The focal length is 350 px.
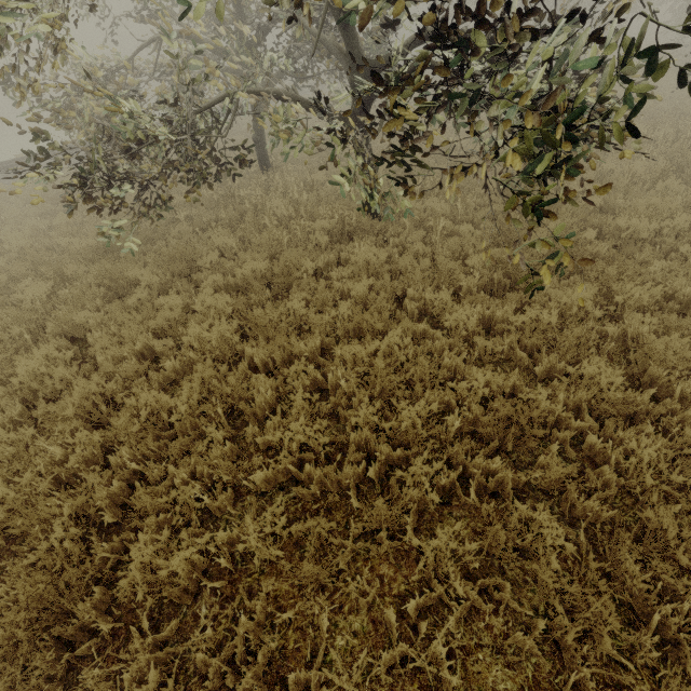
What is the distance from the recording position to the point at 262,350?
5102mm

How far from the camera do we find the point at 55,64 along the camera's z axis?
3.37 meters

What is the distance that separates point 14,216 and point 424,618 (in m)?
16.5

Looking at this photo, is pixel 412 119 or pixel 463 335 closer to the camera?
pixel 412 119

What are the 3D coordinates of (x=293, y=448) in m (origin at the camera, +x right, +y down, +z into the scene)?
(-0.59, 1.17, 3.92)

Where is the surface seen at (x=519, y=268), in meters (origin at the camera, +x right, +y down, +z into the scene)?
(3.04, -1.35, 6.03)

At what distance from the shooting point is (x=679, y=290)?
5.09 meters

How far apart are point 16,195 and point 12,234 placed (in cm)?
702

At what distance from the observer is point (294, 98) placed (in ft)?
21.6

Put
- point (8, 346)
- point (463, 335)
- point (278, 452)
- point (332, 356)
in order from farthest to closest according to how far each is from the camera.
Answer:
point (8, 346) > point (332, 356) > point (463, 335) > point (278, 452)

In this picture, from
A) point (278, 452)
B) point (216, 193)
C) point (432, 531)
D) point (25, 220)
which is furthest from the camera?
point (25, 220)

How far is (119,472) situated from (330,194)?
28.4 ft

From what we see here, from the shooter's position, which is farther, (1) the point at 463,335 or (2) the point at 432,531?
(1) the point at 463,335

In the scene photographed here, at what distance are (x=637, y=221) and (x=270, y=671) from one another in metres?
8.58

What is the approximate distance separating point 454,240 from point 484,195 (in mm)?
3237

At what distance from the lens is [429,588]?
118 inches

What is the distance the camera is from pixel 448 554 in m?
2.66

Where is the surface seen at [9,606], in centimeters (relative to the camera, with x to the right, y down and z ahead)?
(-306, 237, 315)

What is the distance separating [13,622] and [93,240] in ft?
27.1

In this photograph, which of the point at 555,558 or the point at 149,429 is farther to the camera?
the point at 149,429

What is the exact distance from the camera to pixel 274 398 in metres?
4.59

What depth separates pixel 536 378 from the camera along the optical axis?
4.63 metres

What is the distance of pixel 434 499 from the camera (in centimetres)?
323
